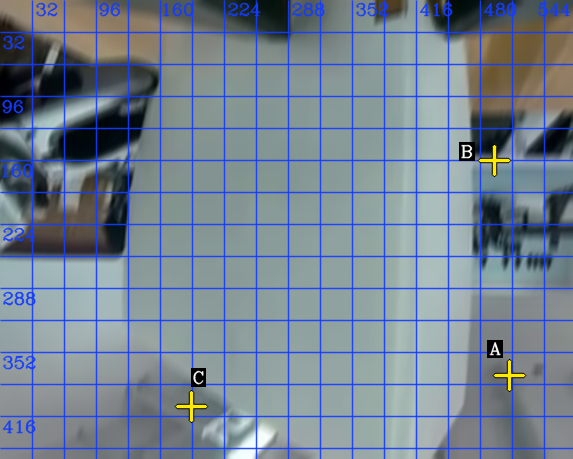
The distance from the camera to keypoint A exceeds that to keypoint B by 3.01 meters.
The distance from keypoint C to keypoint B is 3.35 meters.
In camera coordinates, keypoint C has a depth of 2.91 meters.
